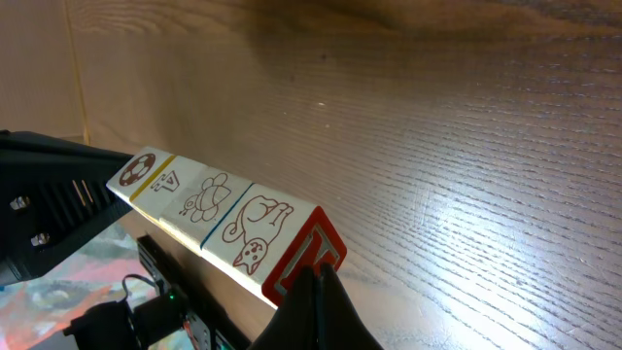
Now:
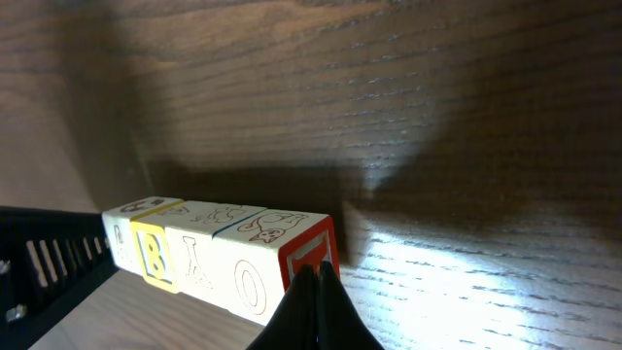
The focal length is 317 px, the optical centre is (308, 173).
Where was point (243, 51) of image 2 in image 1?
[471, 37]
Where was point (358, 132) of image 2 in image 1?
[556, 119]
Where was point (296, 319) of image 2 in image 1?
on the gripper
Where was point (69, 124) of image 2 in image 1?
[266, 57]
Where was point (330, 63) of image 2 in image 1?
[552, 65]
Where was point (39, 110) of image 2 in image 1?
[237, 39]
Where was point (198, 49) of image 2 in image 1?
[427, 26]
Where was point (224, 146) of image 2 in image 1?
[424, 104]
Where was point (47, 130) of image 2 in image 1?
[240, 57]
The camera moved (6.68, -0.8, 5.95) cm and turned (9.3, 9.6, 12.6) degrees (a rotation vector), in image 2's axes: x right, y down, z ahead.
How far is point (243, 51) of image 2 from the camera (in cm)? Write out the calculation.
Match in image 1: (471, 37)
Lens distortion: small
Without the rotation = (471, 37) rotated by (-9.3, -9.6, -12.6) degrees = (378, 78)
Disparity in x = 378 - 243 = 135 px
Pixels from centre = 378 - 308 = 70 px
Depth = (focal length * move right - pixels from centre * move ahead) / disparity = (317 * 6.68 - 70 * 5.95) / 135 = (2117.56 - 416.5) / 135 = 1701.06 / 135 = 12.6 cm
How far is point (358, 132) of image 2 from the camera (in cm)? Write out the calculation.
Match in image 1: (556, 119)
Lens distortion: small
Without the rotation = (556, 119) rotated by (-9.3, -9.6, -12.6) degrees = (466, 133)
Disparity in x = 466 - 358 = 108 px
Pixels from centre = 466 - 308 = 158 px
Depth = (focal length * move right - pixels from centre * move ahead) / disparity = (317 * 6.68 - 158 * 5.95) / 108 = (2117.56 - 940.1) / 108 = 1177.46 / 108 = 10.9 cm
